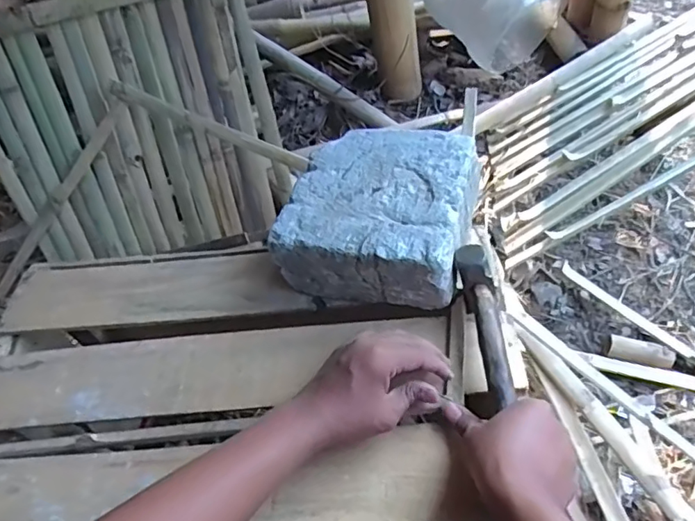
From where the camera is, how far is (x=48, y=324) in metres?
0.67

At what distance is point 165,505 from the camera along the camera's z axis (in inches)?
15.36

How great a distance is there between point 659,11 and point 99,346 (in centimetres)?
162.4

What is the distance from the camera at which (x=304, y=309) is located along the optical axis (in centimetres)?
63.4

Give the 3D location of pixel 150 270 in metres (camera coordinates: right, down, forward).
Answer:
(-0.247, 0.013, 0.703)

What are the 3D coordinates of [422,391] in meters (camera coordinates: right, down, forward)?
(0.070, 0.122, 0.506)

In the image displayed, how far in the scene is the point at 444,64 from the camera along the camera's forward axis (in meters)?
1.32

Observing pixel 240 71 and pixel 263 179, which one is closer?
pixel 240 71

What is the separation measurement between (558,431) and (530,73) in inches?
43.07

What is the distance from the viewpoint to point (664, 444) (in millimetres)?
811

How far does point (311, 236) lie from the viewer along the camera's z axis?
0.57 m

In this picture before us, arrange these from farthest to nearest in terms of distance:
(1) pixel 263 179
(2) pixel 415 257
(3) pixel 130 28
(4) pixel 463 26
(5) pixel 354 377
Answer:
(4) pixel 463 26 > (1) pixel 263 179 > (3) pixel 130 28 > (2) pixel 415 257 > (5) pixel 354 377

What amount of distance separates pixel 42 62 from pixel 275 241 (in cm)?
62.2

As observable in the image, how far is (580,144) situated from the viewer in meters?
0.97

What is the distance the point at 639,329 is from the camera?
0.92 m

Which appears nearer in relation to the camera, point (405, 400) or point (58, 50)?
point (405, 400)

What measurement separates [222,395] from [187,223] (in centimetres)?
55.7

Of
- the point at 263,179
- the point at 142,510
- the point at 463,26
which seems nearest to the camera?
the point at 142,510

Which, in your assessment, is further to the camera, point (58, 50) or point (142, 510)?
point (58, 50)

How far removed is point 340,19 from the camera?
1280 millimetres

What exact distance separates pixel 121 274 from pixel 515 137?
833 millimetres

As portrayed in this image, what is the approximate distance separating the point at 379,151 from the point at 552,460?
374 mm

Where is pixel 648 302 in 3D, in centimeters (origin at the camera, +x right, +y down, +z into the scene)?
(53.1, 7.4, 94.2)
